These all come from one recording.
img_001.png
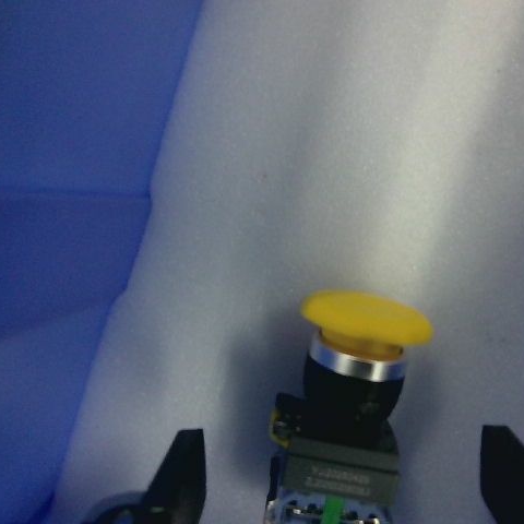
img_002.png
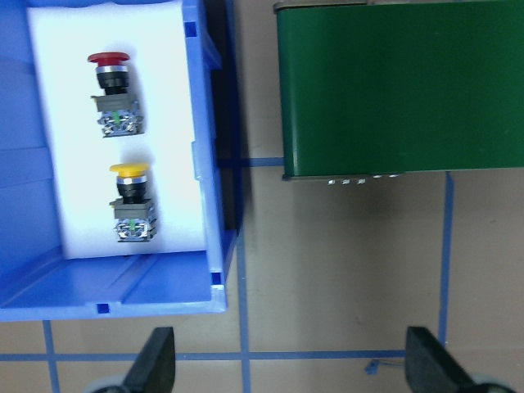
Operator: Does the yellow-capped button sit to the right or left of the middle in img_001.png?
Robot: right
